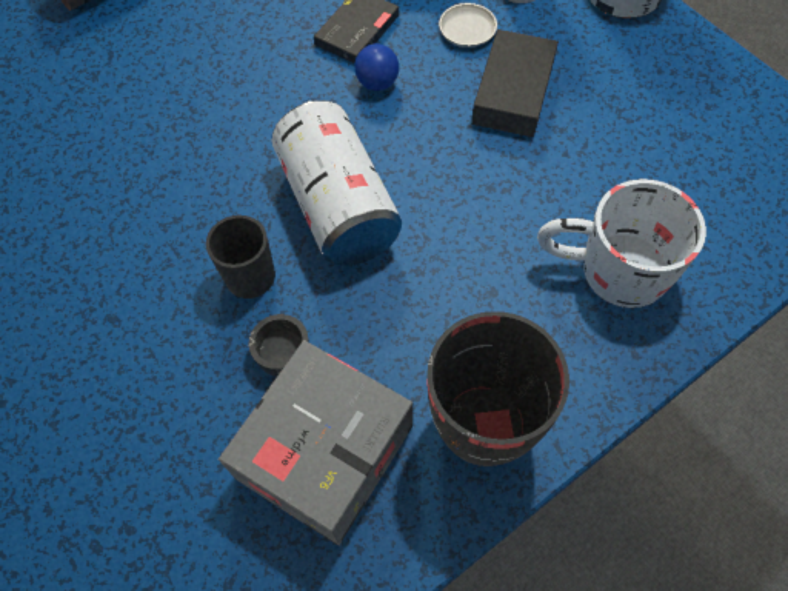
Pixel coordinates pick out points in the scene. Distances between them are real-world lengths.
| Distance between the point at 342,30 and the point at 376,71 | 3.2 inches |
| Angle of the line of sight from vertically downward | 27° |
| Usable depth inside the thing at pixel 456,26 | 0.3 inches |
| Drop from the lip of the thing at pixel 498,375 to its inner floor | 3.8 inches |
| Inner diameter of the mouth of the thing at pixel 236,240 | 1.6 inches |
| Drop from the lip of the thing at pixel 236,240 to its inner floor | 1.8 inches |
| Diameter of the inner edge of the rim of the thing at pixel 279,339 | 1.4 inches |
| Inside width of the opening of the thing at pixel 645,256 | 2.8 inches |
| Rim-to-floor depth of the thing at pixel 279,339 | 0.7 inches |
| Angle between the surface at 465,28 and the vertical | 90° |
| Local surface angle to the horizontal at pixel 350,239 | 90° |
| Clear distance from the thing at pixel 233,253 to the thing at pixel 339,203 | 1.3 inches |
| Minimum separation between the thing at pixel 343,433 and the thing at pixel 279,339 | 0.2 inches |
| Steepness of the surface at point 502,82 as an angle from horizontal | 0° |
